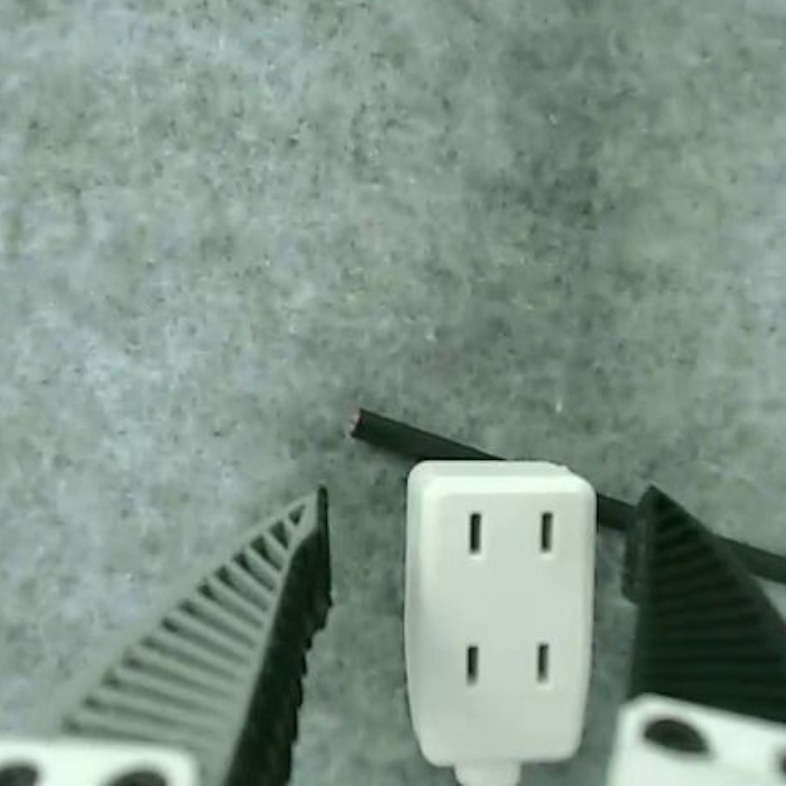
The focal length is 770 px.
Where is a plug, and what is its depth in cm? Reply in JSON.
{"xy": [500, 531], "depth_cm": 12.5}
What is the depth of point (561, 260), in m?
0.153
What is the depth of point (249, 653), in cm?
8.9
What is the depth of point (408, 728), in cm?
14.3
